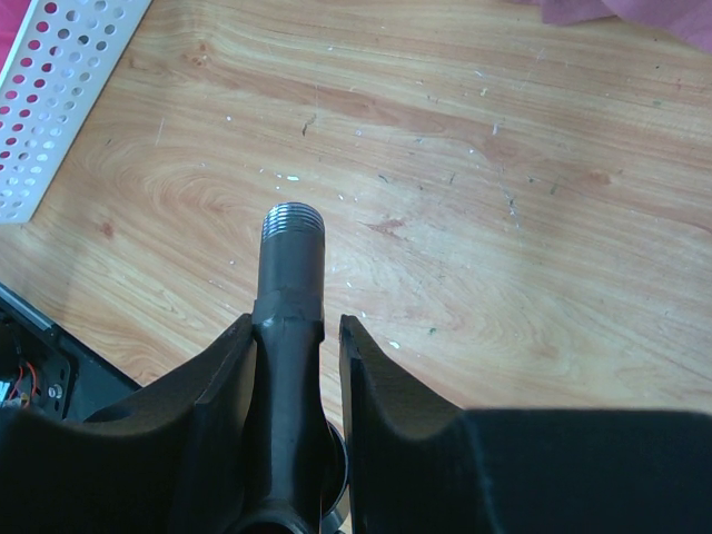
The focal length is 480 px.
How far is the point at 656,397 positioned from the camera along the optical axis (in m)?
0.235

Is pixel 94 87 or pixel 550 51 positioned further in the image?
pixel 94 87

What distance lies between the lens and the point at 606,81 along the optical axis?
23.2cm

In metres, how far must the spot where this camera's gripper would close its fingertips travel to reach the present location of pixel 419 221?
0.147

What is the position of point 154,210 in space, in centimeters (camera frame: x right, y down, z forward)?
(-16.2, -4.5, 37.1)

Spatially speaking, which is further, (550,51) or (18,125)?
(18,125)

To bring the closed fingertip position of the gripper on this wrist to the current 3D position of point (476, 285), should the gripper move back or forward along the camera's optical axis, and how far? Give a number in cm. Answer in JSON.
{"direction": "forward", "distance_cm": 11.8}

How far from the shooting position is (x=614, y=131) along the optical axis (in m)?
0.233

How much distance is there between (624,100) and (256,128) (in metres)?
0.214

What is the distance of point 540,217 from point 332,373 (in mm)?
157

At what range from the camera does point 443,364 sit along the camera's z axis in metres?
0.278

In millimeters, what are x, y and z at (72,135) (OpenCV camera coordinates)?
(-250, -116, 401)

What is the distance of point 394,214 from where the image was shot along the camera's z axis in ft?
0.930

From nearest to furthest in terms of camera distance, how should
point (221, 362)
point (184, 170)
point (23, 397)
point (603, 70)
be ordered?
point (221, 362) < point (603, 70) < point (184, 170) < point (23, 397)

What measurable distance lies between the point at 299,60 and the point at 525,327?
0.691ft

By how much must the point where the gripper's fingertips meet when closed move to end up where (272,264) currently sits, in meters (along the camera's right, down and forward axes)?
(-0.006, -0.020, -0.015)

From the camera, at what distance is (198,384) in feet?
0.287

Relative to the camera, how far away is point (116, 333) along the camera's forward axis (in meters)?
0.405

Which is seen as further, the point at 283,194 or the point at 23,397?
the point at 23,397

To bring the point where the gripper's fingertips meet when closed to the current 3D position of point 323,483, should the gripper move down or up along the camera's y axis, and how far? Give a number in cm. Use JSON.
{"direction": "down", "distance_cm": 2.9}

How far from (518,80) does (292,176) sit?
145mm

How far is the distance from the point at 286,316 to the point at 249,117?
239mm

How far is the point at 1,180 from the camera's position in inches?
15.11

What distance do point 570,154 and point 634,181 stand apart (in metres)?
0.031

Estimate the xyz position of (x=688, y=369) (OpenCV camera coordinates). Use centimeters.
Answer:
(15.0, 4.7, 22.8)

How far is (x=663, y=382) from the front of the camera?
0.764ft

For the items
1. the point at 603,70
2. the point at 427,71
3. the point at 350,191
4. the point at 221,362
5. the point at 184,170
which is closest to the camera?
the point at 221,362
